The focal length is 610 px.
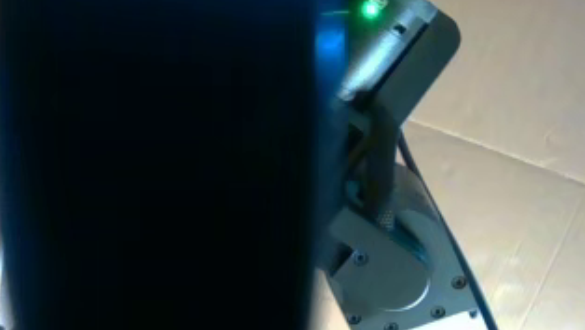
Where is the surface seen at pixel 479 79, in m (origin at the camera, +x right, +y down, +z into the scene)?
(0.260, -0.122, 0.901)

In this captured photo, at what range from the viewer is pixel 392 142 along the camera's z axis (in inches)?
10.29

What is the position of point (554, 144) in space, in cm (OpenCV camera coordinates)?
(36.5, -3.0, 91.7)

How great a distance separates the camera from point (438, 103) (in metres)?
0.903

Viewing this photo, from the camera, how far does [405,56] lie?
257mm

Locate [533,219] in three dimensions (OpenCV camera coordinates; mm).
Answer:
(343, 78, 932)

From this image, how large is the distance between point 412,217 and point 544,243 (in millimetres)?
747

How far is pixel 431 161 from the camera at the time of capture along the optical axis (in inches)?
36.14

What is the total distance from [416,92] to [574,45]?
0.725 meters

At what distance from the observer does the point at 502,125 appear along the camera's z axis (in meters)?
0.912

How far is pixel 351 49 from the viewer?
25.0 cm

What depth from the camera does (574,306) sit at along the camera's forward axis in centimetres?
94.7

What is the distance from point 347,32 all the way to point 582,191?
0.787 m

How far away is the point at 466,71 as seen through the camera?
899 millimetres

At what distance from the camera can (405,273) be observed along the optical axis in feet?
0.865
